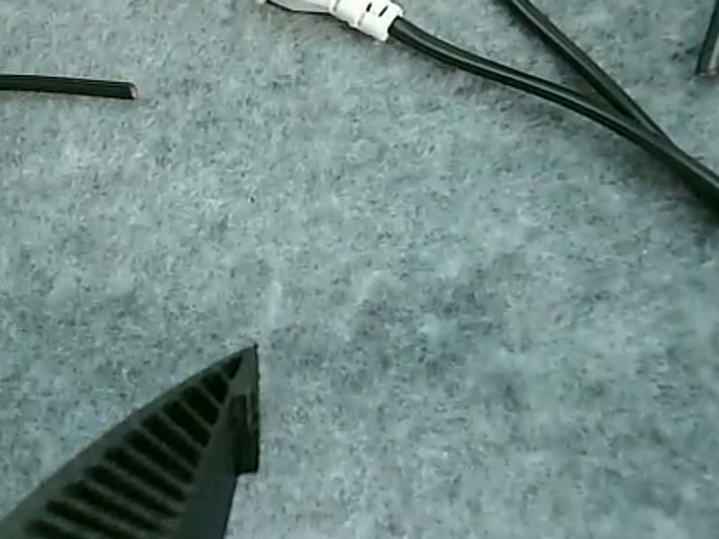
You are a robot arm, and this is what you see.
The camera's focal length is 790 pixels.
the spot at pixel (150, 330) depth: 7.4 inches
distance the spot at pixel (402, 245) to the spot at pixel (313, 518): 2.6 inches
the spot at pixel (409, 278) depth from viewpoint: 7.2 inches
the spot at pixel (402, 245) camera depth: 7.2 inches
depth of the spot at pixel (641, 191): 7.1 inches
point-to-point distance the spot at pixel (585, 152)–the spot at pixel (409, 278): 1.9 inches
the spot at pixel (585, 152) distance from viewpoint: 7.2 inches
